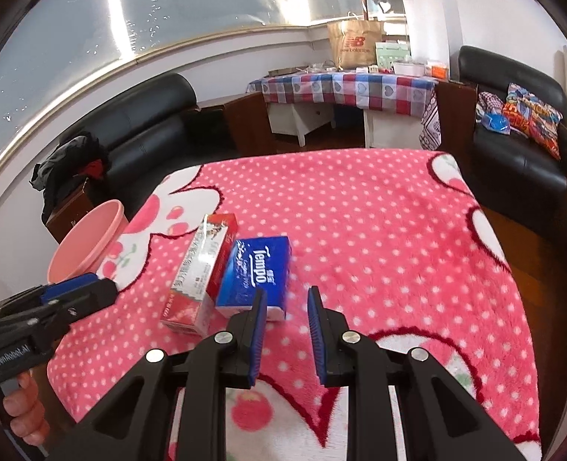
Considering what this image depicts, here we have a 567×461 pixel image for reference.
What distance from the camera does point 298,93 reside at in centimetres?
125.9

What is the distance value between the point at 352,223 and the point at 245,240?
11.4 centimetres

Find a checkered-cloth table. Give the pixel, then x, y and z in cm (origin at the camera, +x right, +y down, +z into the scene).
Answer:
(345,89), at (33.0, -76.4, 103.5)

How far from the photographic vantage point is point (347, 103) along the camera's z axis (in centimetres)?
108.5

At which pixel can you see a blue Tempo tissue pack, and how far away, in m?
(254, 276), 0.180 m

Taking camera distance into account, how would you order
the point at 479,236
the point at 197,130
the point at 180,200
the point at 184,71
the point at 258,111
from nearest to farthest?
the point at 479,236 < the point at 180,200 < the point at 258,111 < the point at 197,130 < the point at 184,71

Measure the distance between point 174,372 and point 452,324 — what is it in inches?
7.35

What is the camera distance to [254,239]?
0.695 feet

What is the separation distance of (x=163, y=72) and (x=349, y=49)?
1194mm

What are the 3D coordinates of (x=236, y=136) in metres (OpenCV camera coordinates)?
(-0.176, -0.351, 0.789)

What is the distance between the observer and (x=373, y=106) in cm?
99.7

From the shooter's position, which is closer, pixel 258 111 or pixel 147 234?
pixel 147 234

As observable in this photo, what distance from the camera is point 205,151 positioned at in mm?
926

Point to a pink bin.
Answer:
[87, 247]

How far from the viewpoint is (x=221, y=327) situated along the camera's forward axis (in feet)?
0.592

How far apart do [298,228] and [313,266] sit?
0.179 feet

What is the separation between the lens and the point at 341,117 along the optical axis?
1718 millimetres

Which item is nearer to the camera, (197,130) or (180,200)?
(180,200)

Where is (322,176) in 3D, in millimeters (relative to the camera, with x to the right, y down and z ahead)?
(54, -75, 309)

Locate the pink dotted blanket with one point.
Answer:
(378, 221)

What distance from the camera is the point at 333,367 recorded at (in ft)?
0.221
